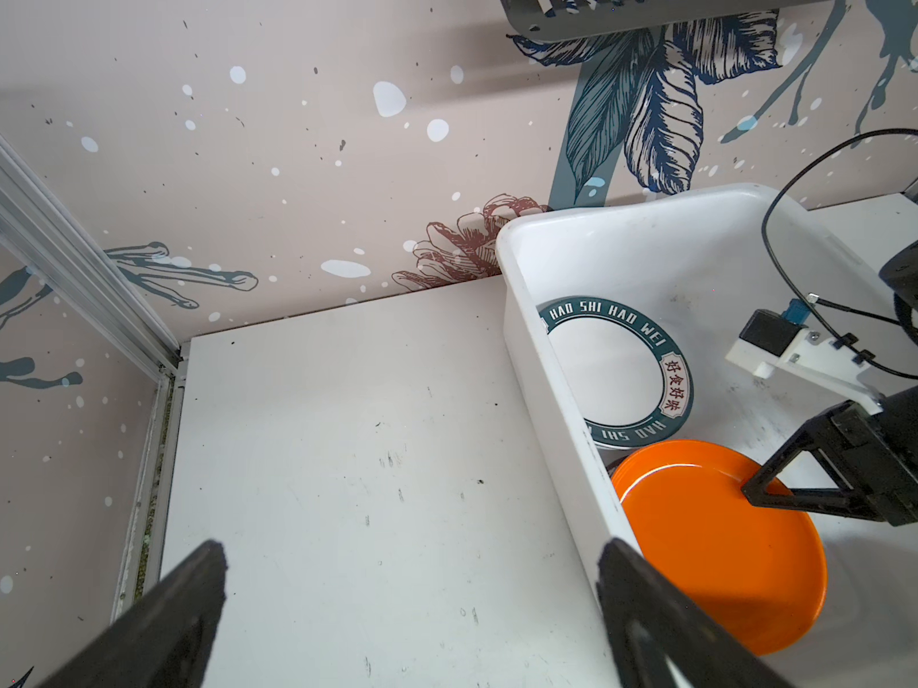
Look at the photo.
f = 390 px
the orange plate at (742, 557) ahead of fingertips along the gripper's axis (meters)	0.145
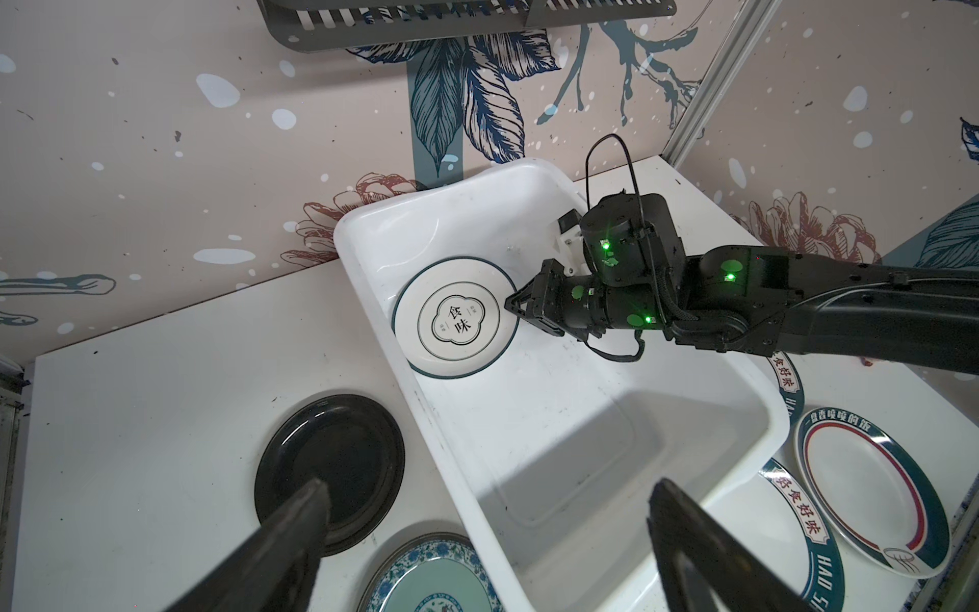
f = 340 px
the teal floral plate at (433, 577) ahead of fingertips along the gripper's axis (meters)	0.130
